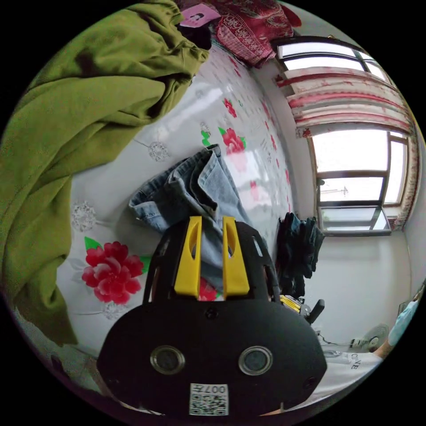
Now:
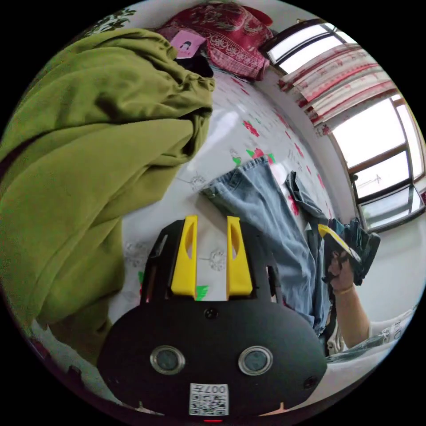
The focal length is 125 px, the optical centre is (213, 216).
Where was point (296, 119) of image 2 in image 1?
[280, 113]
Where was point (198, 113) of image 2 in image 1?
[175, 78]
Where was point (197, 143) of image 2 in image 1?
[165, 107]
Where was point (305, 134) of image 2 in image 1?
[284, 130]
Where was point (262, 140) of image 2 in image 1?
[237, 122]
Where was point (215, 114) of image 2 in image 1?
[198, 86]
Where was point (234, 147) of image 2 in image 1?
[206, 121]
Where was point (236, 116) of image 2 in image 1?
[219, 93]
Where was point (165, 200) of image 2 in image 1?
[118, 162]
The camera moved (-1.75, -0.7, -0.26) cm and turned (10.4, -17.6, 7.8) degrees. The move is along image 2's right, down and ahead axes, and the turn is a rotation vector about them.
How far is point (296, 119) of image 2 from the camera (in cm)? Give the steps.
In image 1: (280, 113)
Lens distortion: too large to triangulate
Depth ~ 111.5 cm
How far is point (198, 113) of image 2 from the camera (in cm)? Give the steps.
In image 1: (175, 78)
Lens distortion: too large to triangulate
Depth ~ 18.2 cm
